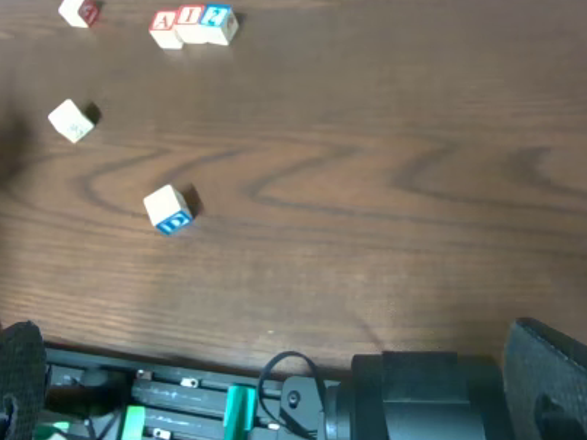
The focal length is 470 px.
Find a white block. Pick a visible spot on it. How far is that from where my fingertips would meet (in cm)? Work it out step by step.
Where the fingertips would meet: pixel (265, 356), depth ~ 9.5 cm
White block: pixel (72, 124), depth ~ 51.6 cm
Forward = object depth - fingertip depth = 51.6 - 9.5 = 42.1 cm
Right of the fingertips ~ -21.2 cm
Down from the fingertips ~ -9.8 cm
Straight-line distance = sqrt(forward**2 + right**2 + down**2) = sqrt(42.1**2 + (-21.2)**2 + (-9.8)**2) = 48.1 cm
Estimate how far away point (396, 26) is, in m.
0.485
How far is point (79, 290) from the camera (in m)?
0.459
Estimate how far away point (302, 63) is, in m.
0.498
